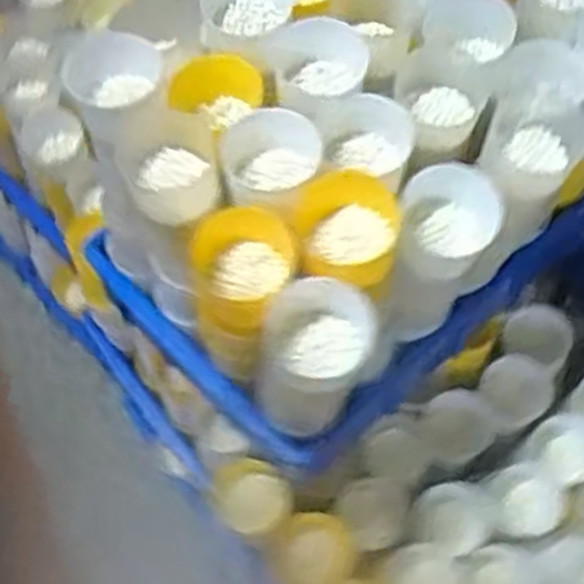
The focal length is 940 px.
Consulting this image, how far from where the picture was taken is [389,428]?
0.851 meters

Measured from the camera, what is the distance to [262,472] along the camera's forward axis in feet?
2.666

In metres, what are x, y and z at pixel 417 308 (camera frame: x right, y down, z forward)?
(0.088, 0.012, 0.659)

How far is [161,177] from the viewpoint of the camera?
0.645 metres

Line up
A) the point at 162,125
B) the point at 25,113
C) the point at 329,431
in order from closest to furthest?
the point at 162,125 → the point at 329,431 → the point at 25,113

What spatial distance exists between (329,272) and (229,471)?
1.063 feet

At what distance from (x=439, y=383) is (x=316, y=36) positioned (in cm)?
34.8

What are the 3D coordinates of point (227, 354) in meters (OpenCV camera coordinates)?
(-0.050, 0.049, 0.735)

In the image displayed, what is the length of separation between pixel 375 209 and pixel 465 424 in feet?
1.108

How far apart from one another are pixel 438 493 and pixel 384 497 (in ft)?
0.160

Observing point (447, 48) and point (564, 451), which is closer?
point (447, 48)

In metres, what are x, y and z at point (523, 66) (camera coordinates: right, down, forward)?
(0.157, -0.153, 0.647)

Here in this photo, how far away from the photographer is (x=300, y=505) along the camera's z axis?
2.657 feet

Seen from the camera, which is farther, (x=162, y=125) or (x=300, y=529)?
(x=300, y=529)

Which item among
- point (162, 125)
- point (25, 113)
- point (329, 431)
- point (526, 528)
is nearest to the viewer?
point (162, 125)

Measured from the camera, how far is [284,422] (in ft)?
2.273

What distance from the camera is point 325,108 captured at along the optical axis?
2.128 feet

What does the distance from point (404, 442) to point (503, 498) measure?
10.2 centimetres

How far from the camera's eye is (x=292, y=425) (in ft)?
2.274

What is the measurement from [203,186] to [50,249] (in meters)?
0.685

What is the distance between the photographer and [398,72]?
68.8 centimetres

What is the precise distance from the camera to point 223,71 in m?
0.675

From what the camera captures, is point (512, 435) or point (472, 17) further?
point (512, 435)
